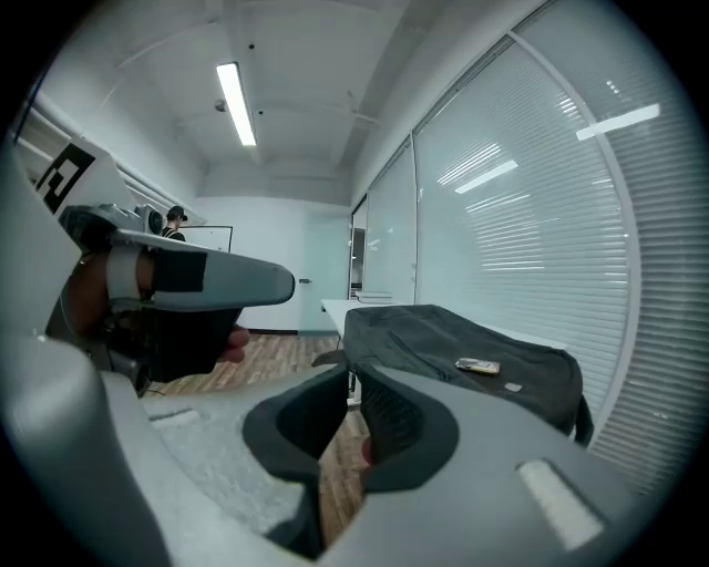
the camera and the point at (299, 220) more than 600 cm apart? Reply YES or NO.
NO
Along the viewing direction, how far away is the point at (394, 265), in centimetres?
Roughly 147 cm
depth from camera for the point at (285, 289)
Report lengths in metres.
Roughly 0.10 m
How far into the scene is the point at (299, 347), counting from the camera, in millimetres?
Roughly 2355 mm
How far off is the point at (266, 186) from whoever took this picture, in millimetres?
Roughly 2663 mm
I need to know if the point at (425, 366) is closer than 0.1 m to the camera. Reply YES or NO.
NO
